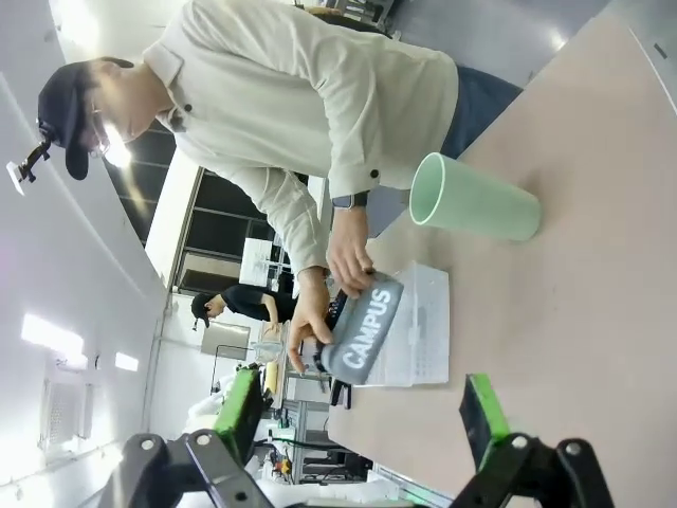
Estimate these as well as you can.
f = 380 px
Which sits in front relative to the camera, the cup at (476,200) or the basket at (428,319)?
The cup
